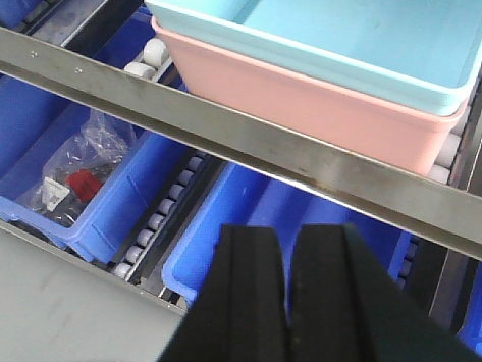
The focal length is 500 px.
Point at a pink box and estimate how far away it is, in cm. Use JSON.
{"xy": [398, 135], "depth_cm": 34.6}
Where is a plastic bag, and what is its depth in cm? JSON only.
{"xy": [76, 170], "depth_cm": 95.3}
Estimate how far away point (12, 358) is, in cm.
100.6
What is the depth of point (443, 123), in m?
0.316
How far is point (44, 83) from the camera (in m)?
0.515
